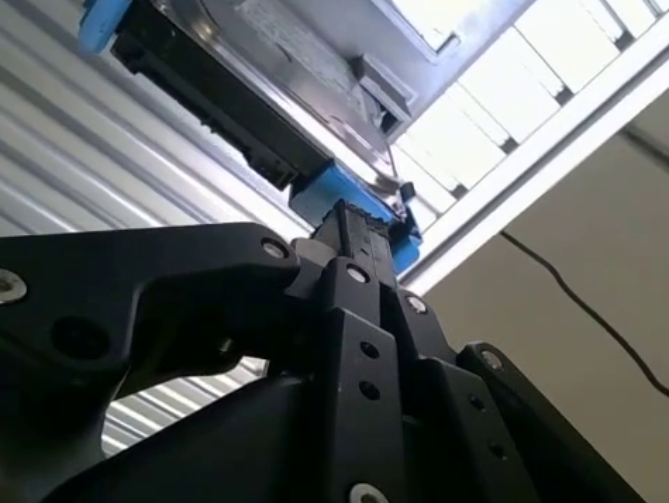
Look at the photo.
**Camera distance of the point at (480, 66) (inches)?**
12.0 inches.

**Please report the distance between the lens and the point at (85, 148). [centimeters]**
32.6 centimeters.

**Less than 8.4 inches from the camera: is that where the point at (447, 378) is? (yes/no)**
Yes.

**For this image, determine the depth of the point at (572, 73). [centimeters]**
30.8 centimeters.

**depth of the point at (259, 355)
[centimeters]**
10.5 centimeters.

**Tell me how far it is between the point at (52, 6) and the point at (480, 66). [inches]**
8.9 inches.

